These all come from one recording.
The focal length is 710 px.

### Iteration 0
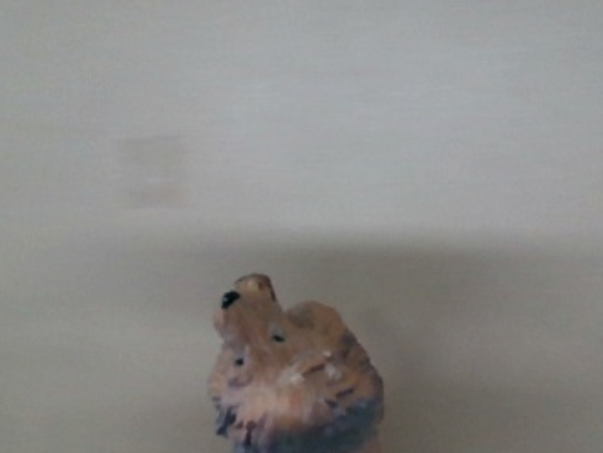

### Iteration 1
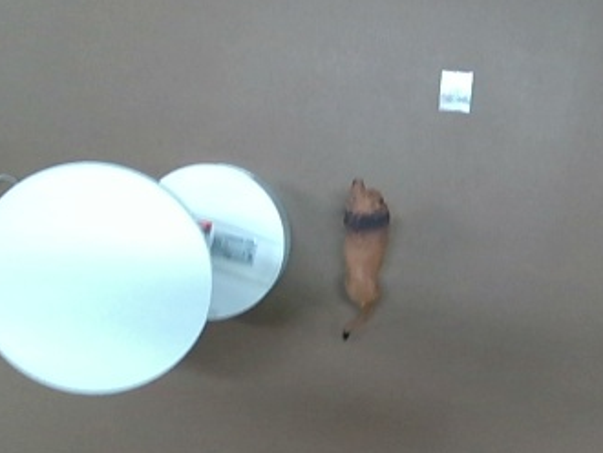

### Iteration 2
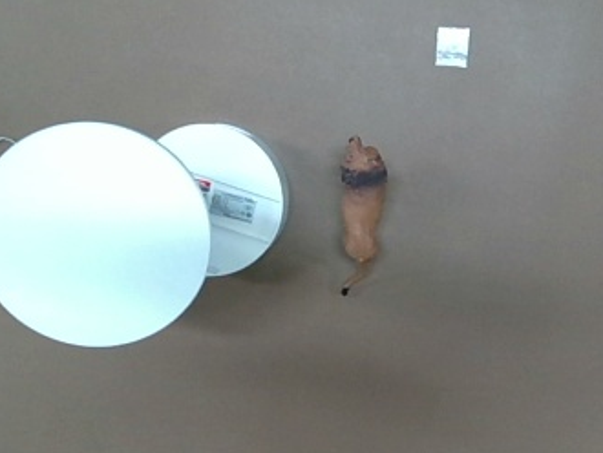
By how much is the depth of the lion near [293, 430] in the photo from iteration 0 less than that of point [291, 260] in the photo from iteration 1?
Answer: 427 millimetres
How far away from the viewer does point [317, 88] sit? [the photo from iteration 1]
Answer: roughly 555 millimetres
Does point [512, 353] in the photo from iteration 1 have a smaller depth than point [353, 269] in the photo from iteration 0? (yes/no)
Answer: no
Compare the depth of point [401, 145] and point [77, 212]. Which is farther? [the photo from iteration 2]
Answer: point [401, 145]
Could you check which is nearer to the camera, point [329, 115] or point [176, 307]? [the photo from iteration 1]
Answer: point [176, 307]
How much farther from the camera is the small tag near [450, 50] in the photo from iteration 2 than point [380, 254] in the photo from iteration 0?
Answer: 254 millimetres
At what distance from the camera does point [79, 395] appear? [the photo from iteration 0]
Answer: roughly 307 millimetres
